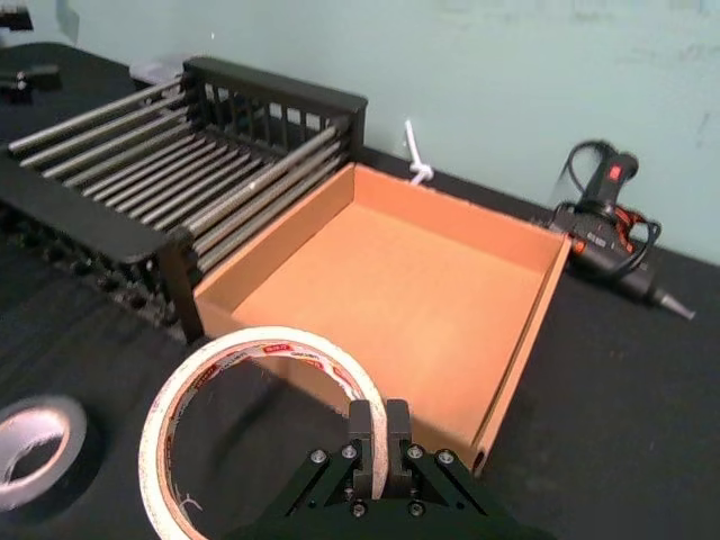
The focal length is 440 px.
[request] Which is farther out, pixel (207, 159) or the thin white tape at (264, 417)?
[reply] Pixel (207, 159), I'd say.
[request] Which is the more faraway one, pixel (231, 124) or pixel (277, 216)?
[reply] Pixel (231, 124) is further.
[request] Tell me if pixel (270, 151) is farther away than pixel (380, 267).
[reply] yes
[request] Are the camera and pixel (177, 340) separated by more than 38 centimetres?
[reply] no
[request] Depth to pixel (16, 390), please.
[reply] 27.1 centimetres from the camera.
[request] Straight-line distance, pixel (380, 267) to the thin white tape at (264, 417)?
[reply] Close to 15.4 centimetres.
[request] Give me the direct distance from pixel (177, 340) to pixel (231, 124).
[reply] Close to 28.7 centimetres.
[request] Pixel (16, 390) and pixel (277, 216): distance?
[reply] Around 20.4 centimetres.
